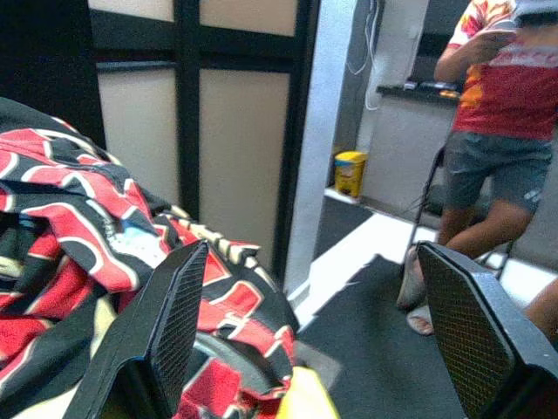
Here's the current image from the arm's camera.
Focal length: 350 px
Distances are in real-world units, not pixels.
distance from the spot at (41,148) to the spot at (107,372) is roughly 8.0in
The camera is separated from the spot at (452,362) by 3.6in.
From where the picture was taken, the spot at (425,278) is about 4.3in away.
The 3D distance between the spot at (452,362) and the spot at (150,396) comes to 2.9in.
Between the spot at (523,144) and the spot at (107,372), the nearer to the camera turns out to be the spot at (107,372).
